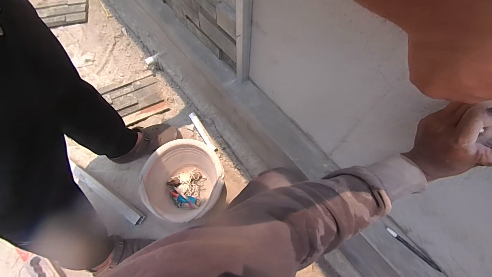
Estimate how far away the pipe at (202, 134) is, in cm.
96.1
